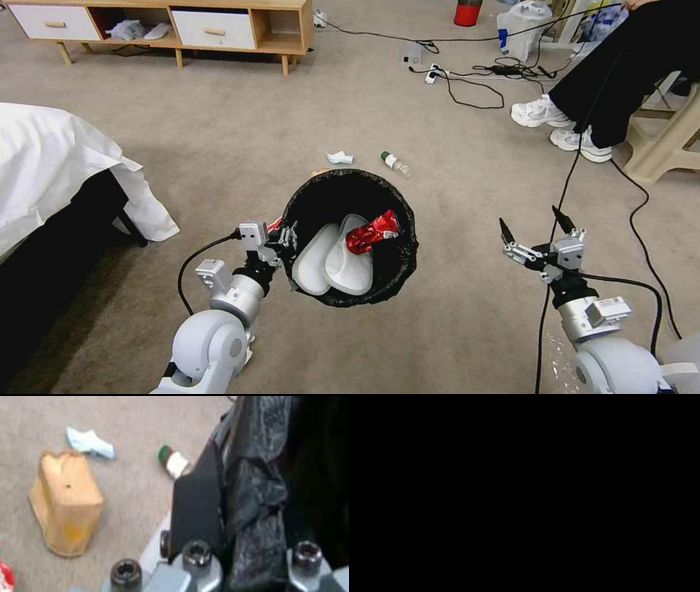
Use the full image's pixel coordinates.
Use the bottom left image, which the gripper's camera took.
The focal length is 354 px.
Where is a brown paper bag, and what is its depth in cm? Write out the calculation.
Pixel: (66, 502)
Edges: (34, 513), (99, 489)
Span in pixels = sqrt((99 - 34)^2 + (513 - 489)^2) = 69 px
Physical span ≈ 12.9 cm
Depth = focal length * physical span / span in pixels = 354 * 12.9 / 69 = 66.2 cm
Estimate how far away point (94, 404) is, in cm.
109.2
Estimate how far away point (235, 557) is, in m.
0.101
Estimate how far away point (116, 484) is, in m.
0.863
